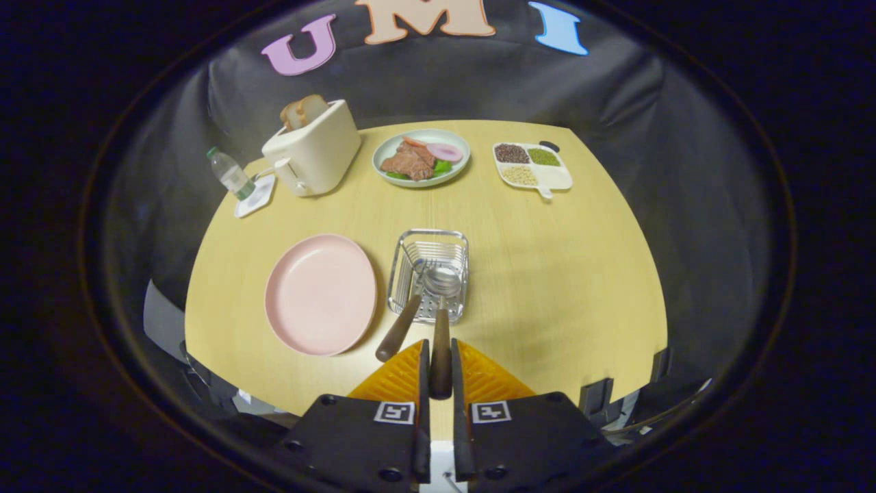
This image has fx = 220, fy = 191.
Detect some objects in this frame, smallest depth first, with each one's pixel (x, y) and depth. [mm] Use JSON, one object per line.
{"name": "metal wire basket", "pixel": [415, 248], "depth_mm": 275}
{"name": "pink plate", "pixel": [320, 296], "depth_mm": 316}
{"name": "white toaster", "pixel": [312, 159], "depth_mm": 324}
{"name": "cooked meat", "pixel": [416, 163], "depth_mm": 384}
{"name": "white divided tray", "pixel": [549, 178], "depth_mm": 392}
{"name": "pink onion slice", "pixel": [449, 153], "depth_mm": 436}
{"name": "light green plate", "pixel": [387, 148], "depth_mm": 455}

